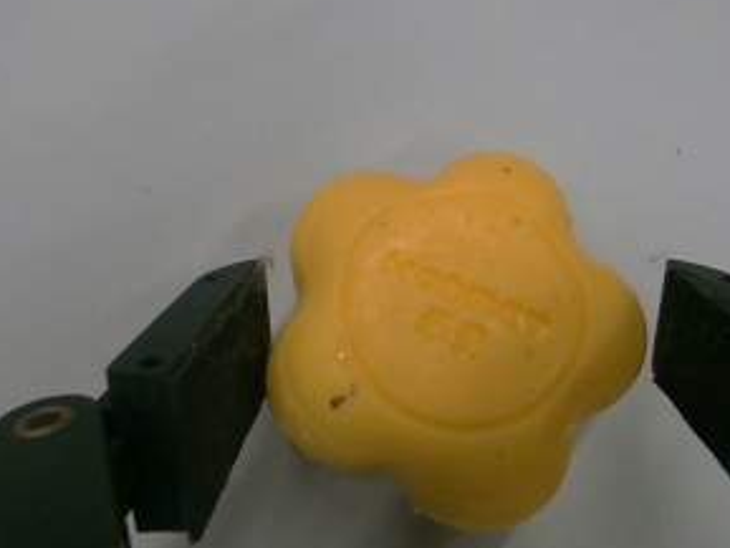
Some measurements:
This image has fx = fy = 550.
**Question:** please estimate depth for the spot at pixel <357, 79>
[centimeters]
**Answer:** 14.2 centimeters

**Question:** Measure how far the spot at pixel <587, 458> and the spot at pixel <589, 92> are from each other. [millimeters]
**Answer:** 93 millimeters

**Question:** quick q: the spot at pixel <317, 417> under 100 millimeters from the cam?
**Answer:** yes

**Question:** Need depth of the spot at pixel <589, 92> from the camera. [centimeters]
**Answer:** 14.2 centimeters

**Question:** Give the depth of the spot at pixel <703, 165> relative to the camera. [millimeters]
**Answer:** 136 millimeters

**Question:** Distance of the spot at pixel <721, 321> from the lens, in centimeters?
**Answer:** 7.6 centimeters

